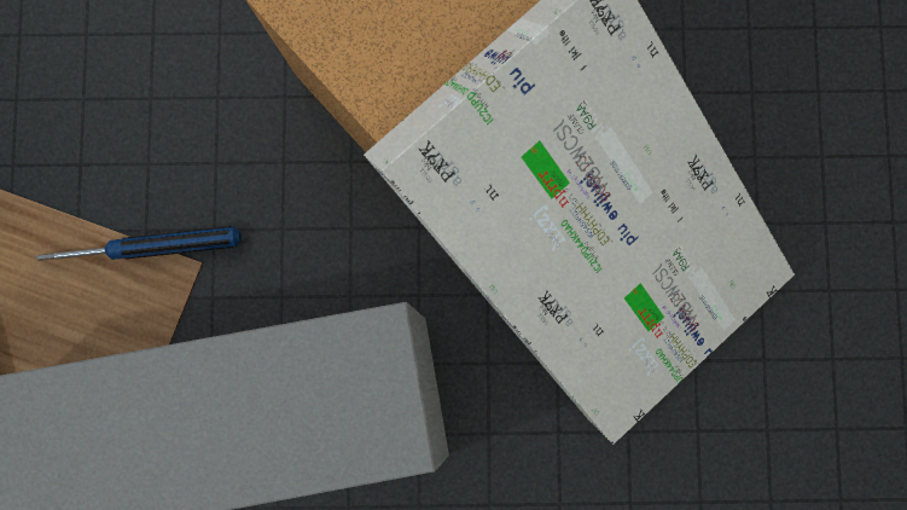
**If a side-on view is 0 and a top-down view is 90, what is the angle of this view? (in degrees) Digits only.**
82

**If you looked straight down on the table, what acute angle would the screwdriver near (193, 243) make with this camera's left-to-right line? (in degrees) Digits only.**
6

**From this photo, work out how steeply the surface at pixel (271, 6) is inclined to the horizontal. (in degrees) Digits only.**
0

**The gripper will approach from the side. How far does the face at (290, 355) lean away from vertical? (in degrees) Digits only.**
90

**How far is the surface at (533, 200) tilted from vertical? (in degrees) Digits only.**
52

